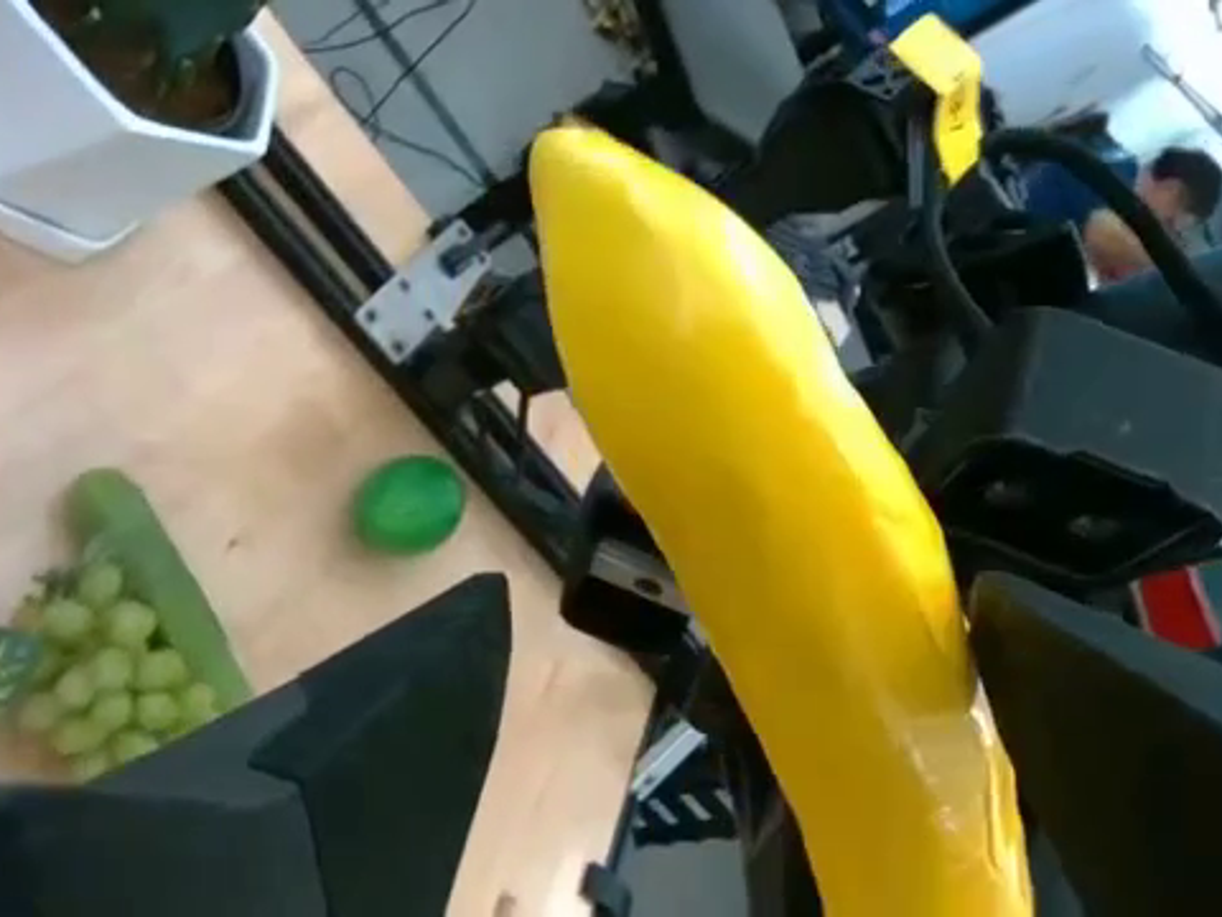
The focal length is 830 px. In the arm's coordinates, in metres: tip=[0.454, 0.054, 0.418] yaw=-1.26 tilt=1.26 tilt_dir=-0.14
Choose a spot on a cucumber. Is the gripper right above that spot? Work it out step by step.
Cucumber: at (113, 523)
Going straight down, the gripper lands at: (736, 609)
Error right in the picture ≈ 0.023 m, after correcting for the viewing angle (in raw pixels, the point is left of the landing spot)
Error up in the picture ≈ 0.181 m
Picture right, in the arm's axes = (cos(yaw), sin(yaw)) = (cos(-1.26), sin(-1.26)) = (0.306, -0.952)
Picture up, in the arm's axes = (-sin(yaw), cos(yaw)) = (0.952, 0.306)
Move = error right * picture right + error up * picture up = 0.023 * (0.306, -0.952) + 0.181 * (0.952, 0.306) = (0.179, 0.033) m
Goal = tip + move = (0.454, 0.054) + (0.179, 0.033) = (0.633, 0.087) m
Length of the move = sqrt(0.179^2 + 0.033^2) = 0.182 m
Lined up (within 0.02 m)? 0.182 >= 0.02, so no
